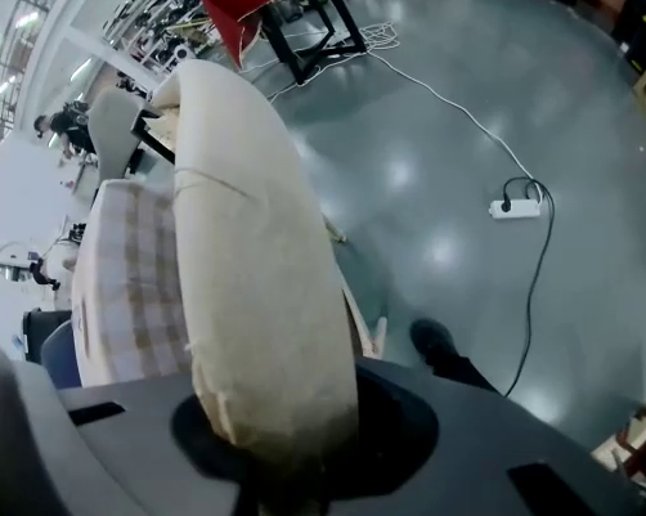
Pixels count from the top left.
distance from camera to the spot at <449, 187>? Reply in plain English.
The camera is separated from the spot at <449, 187> by 24.9 inches.
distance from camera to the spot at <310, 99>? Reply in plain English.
The camera is separated from the spot at <310, 99> by 35.8 inches.
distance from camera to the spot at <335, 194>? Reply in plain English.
The camera is separated from the spot at <335, 194> by 30.7 inches.
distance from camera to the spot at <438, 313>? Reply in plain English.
The camera is separated from the spot at <438, 313> by 23.5 inches.
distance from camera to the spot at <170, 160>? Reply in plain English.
The camera is separated from the spot at <170, 160> by 18.1 inches.
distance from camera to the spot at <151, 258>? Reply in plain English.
The camera is separated from the spot at <151, 258> by 10.9 inches.
